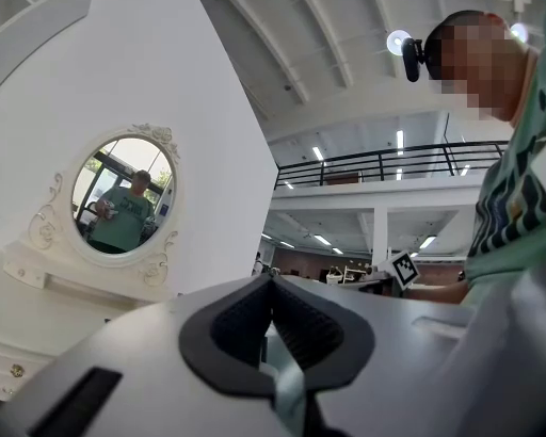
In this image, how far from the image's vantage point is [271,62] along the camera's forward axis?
11.026ft

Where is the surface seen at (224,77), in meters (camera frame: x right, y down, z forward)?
(-0.374, -1.089, 0.933)

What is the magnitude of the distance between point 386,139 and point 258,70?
4.41m

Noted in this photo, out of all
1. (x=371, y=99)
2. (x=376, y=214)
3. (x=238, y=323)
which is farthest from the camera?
(x=371, y=99)

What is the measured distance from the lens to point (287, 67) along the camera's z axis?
10.962 ft

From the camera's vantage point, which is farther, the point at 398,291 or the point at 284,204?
the point at 284,204

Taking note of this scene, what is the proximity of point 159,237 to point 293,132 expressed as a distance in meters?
4.75

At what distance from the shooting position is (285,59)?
321.2 centimetres

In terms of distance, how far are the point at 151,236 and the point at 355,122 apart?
481.5 centimetres

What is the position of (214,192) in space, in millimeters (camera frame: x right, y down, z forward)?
(-369, -162, 973)

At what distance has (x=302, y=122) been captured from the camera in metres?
4.34

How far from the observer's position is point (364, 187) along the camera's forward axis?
2.52 m

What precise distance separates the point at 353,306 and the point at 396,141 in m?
5.71

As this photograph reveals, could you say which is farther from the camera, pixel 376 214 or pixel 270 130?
pixel 270 130

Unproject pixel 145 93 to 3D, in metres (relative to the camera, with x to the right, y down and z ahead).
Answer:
(-0.664, -0.630, 0.539)

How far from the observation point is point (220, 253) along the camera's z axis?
1033mm

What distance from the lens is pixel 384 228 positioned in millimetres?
2161

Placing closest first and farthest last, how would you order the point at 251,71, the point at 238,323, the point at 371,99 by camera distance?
the point at 238,323, the point at 371,99, the point at 251,71

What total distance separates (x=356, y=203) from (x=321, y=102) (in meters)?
3.56

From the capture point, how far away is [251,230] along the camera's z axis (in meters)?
1.28

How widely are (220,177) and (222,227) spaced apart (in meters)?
0.33

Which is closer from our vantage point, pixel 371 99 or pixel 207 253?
pixel 207 253

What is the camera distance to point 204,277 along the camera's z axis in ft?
3.08
